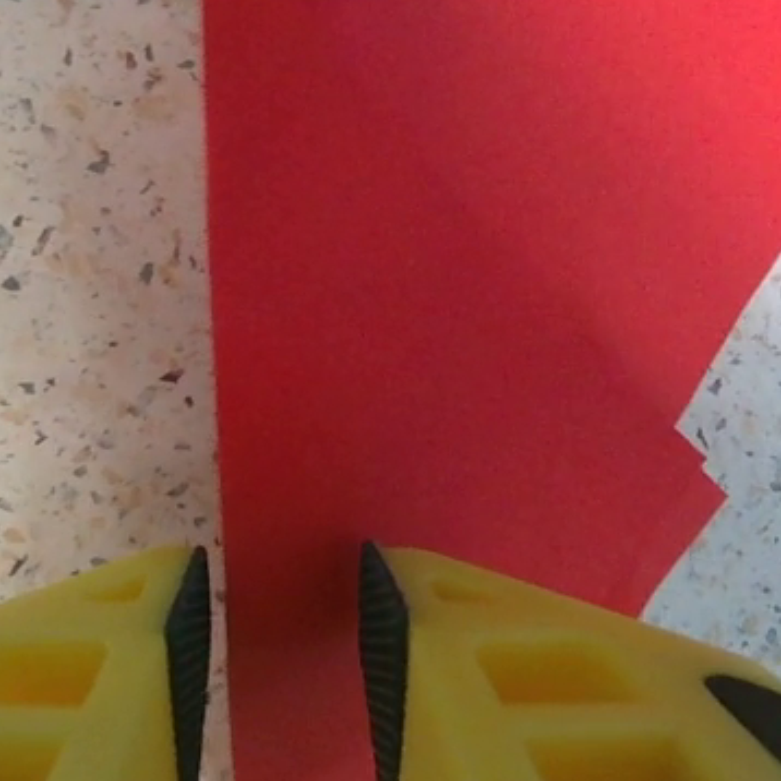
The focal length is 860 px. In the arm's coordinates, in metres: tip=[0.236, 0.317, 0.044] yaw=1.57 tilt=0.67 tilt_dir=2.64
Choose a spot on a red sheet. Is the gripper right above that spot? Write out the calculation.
Red sheet: at (520, 145)
Where the gripper would land: (249, 565)
Gap right in the image ≈ 0.047 m
Gap up in the image ≈ 0.058 m
Image right, in the arm's axes = (cos(yaw), sin(yaw)) = (cos(1.57), sin(1.57)) = (0.001, 1.000)
Image up, in the arm's axes = (-sin(yaw), cos(yaw)) = (-1.000, 0.001)
Move = gap right × image right + gap up × image up = 0.047 × (0.001, 1.000) + 0.058 × (-1.000, 0.001) = (-0.058, 0.047) m
New position = tip + move = (0.236, 0.317) + (-0.058, 0.047) = (0.178, 0.364) m
Length of the move = √((-0.058)² + 0.047²) = 0.075 m
Lined up (within 0.02 m)? 0.075 ≥ 0.02, so no
